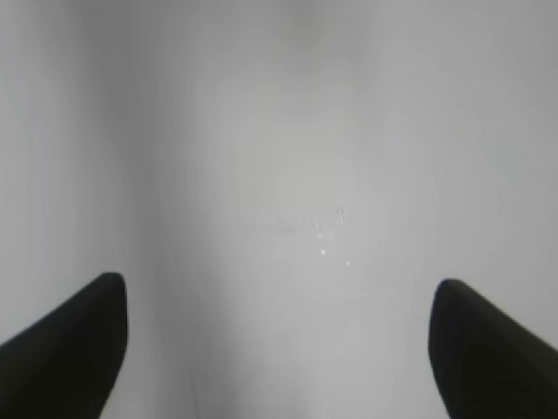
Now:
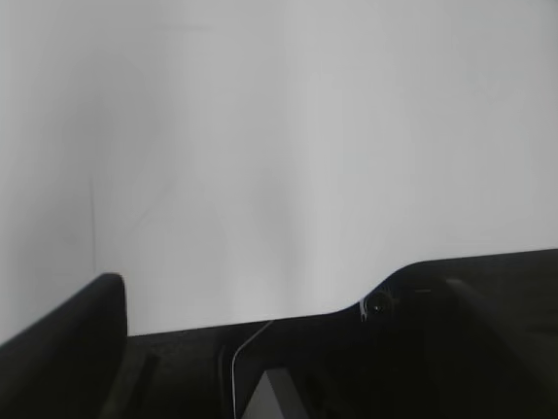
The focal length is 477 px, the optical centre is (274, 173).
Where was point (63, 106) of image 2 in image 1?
[160, 320]
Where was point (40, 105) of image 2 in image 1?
[140, 320]
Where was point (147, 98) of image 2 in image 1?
[234, 308]
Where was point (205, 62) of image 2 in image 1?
[288, 271]
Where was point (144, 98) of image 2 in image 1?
[231, 308]
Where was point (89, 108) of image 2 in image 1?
[183, 320]
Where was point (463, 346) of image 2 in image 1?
on the gripper
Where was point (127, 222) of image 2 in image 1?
[224, 408]
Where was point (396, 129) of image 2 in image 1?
hidden
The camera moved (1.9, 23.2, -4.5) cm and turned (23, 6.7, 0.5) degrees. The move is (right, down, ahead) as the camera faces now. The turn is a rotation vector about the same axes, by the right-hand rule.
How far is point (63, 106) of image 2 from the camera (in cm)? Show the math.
Match in image 1: (160, 320)
Lens distortion: small
Without the rotation = (160, 320) rotated by (-23, -6.7, -0.5) degrees = (63, 590)
Shift in y = 590 - 106 = 484 px
Pixels from centre = 590 - 173 = 417 px
Depth = (focal length * move down - pixels from centre * move ahead) / shift = (477 * 23.2 - 417 * (-4.5)) / 484 = (11066.4 - (-1876.5)) / 484 = 12942.9 / 484 = 26.7 cm
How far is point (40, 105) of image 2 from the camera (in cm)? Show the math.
Match in image 1: (140, 320)
Lens distortion: small
Without the rotation = (140, 320) rotated by (-23, -6.7, -0.5) degrees = (35, 593)
Shift in y = 593 - 105 = 488 px
Pixels from centre = 593 - 173 = 420 px
Depth = (focal length * move down - pixels from centre * move ahead) / shift = (477 * 23.2 - 420 * (-4.5)) / 488 = (11066.4 - (-1890)) / 488 = 12956.4 / 488 = 26.6 cm
